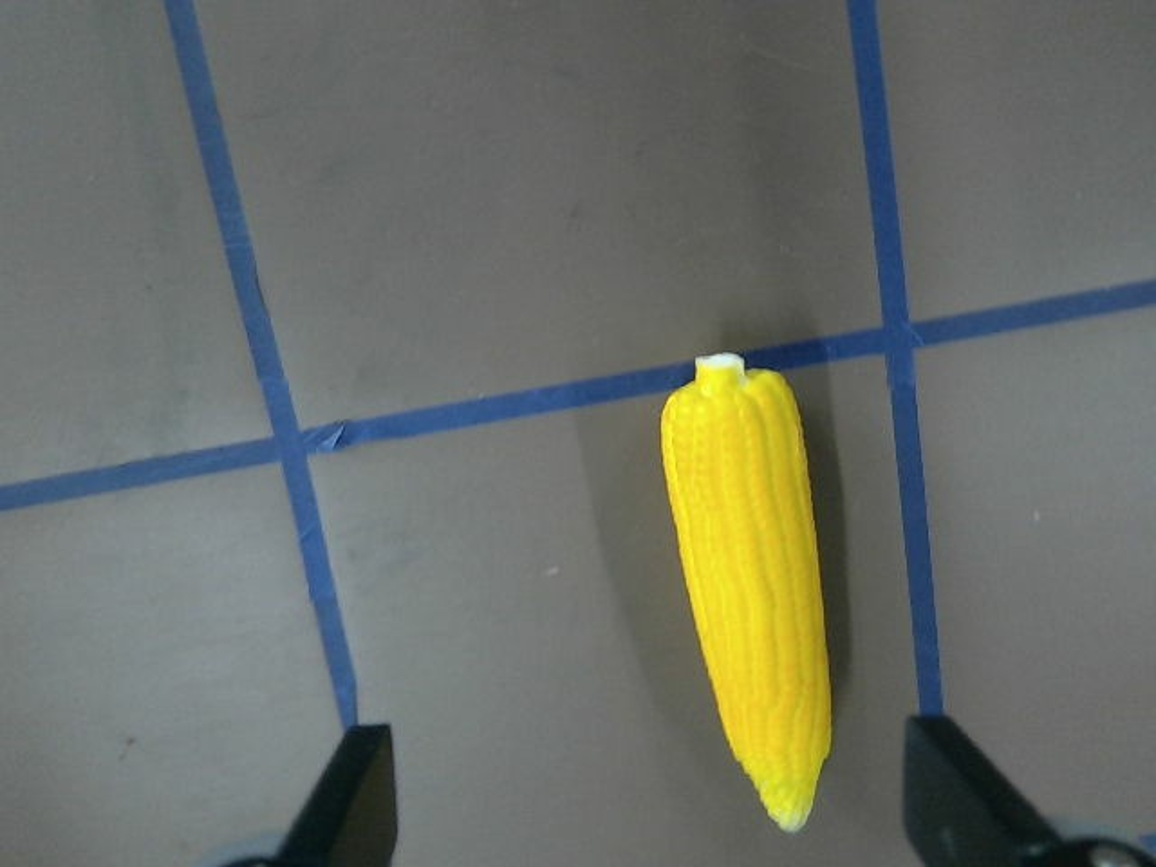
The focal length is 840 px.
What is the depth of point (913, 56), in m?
0.30
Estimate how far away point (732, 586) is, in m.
0.29
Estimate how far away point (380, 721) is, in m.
0.35
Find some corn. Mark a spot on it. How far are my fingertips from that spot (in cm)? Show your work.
Where the fingertips would meet: at (644, 738), depth ≈ 16.0 cm
Corn: at (732, 432), depth ≈ 27.9 cm
Ahead = object depth - fingertip depth = 27.9 - 16.0 = 11.9 cm
Right of the fingertips ≈ 3.8 cm
Down from the fingertips ≈ -5.9 cm
Straight-line distance = √(ahead² + right² + down²) = √(11.9² + 3.8² + (-5.9)²) = 13.8 cm
